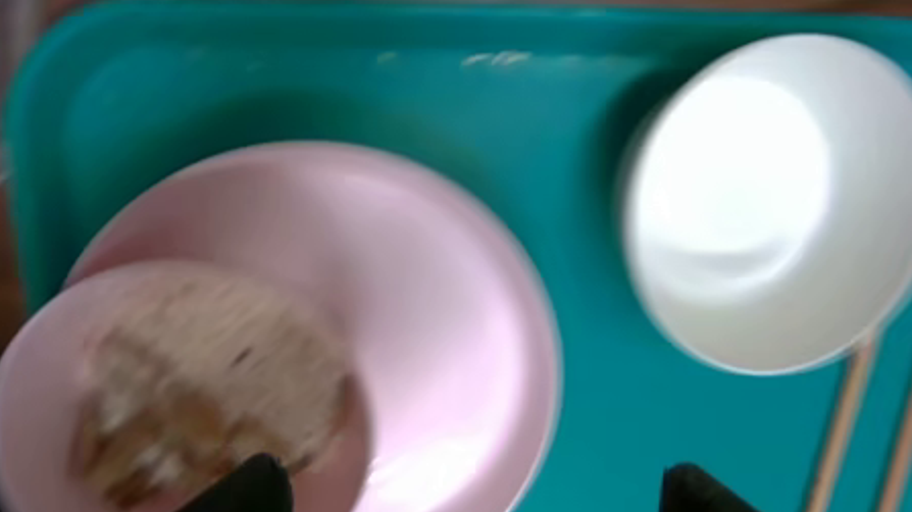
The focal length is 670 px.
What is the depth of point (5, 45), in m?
0.223
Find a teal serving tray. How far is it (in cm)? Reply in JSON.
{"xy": [504, 92], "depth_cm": 25.4}
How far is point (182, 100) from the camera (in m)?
0.237
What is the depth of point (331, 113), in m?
0.246
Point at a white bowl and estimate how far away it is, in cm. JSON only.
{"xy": [786, 202], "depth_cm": 27.9}
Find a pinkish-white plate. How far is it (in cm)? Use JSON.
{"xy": [327, 219], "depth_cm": 24.8}
